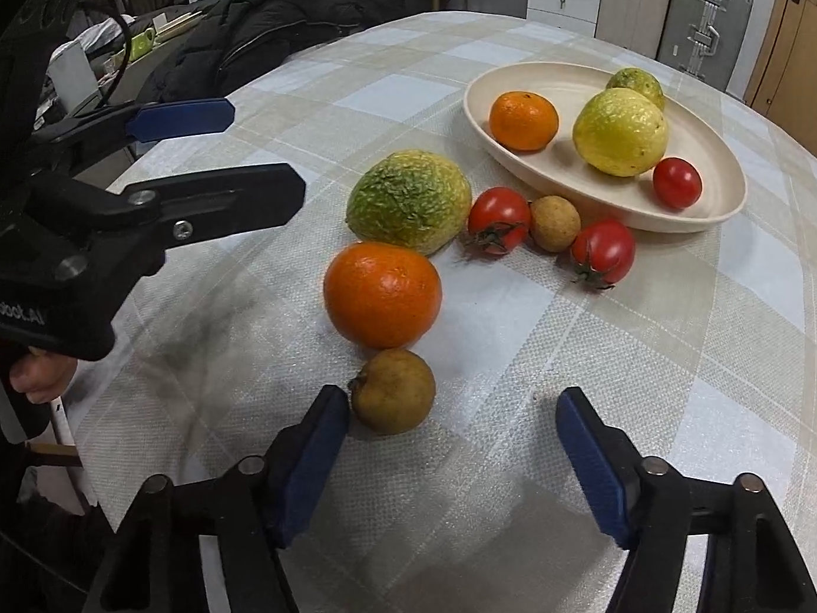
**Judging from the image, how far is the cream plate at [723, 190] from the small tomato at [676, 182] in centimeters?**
6.4 centimetres

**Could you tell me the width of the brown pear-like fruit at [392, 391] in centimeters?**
2.6 centimetres

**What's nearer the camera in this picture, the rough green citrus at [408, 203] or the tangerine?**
the rough green citrus

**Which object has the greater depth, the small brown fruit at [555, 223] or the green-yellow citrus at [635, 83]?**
the green-yellow citrus

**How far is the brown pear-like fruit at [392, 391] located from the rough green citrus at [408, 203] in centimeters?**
7.0 centimetres

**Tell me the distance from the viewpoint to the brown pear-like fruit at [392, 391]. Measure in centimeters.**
10.7 centimetres

